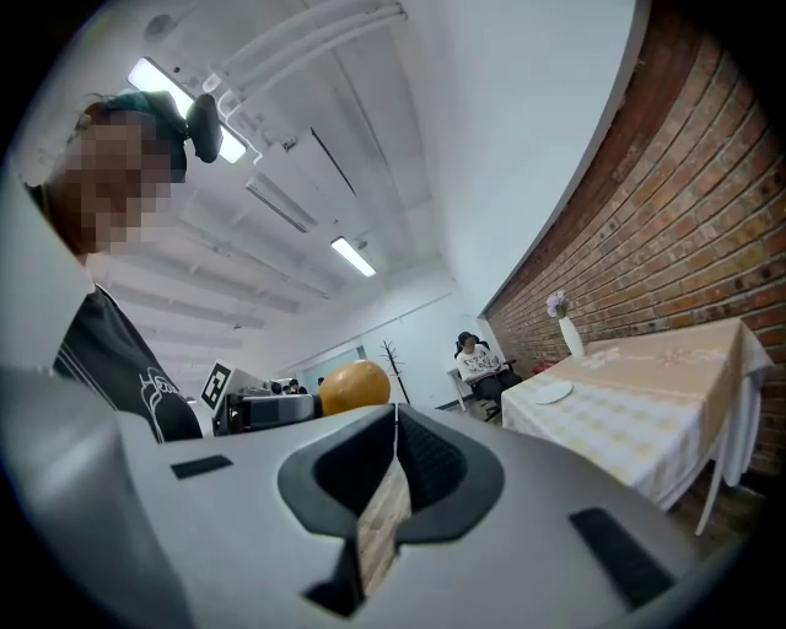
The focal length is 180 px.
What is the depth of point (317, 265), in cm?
344.2
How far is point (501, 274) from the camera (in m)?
1.618
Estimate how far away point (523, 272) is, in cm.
143.9
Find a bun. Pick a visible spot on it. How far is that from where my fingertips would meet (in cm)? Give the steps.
Where the fingertips would meet: at (384, 401), depth ≈ 10.7 cm
Bun: at (355, 386), depth ≈ 15.2 cm
Ahead = object depth − fingertip depth = 15.2 − 10.7 = 4.5 cm
Right of the fingertips ≈ -2.7 cm
Down from the fingertips ≈ 0.9 cm
Total distance = √(ahead² + right² + down²) = √(4.5² + (-2.7)² + 0.9²) = 5.3 cm
